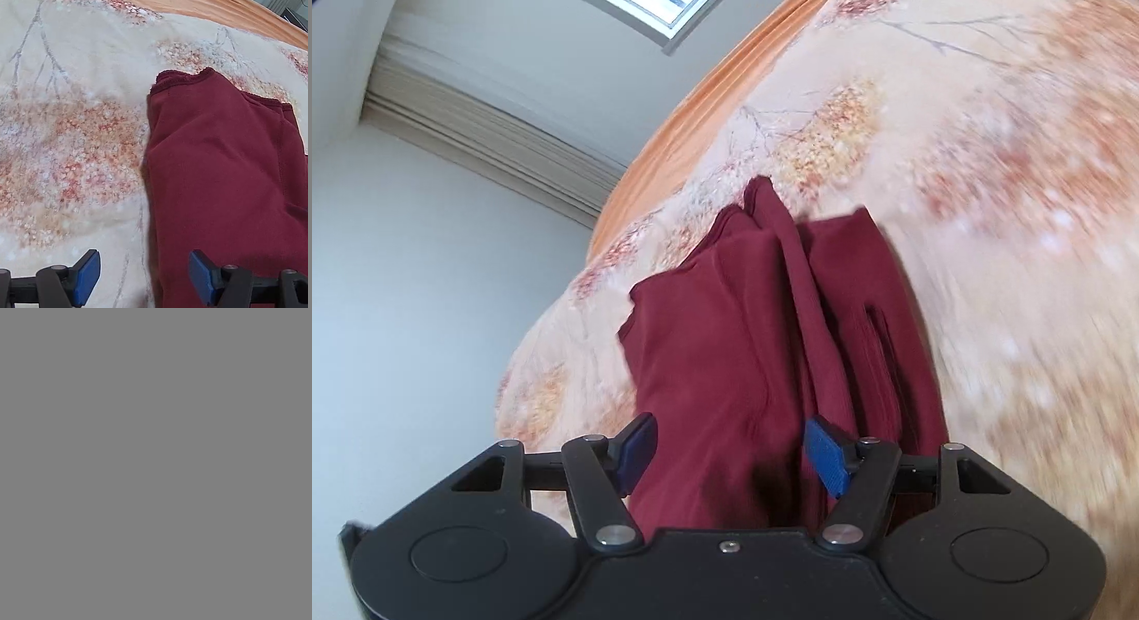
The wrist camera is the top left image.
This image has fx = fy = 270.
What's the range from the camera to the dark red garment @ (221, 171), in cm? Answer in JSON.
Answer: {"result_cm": 24.7}
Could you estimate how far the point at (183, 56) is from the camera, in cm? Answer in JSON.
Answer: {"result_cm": 37.6}
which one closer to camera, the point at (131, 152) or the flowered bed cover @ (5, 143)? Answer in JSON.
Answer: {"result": "flowered bed cover @ (5, 143)"}
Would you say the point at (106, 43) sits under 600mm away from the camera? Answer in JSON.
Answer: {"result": true}
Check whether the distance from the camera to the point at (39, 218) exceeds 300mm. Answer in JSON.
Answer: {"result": false}
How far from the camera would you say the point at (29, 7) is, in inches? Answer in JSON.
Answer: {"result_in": 12.3}
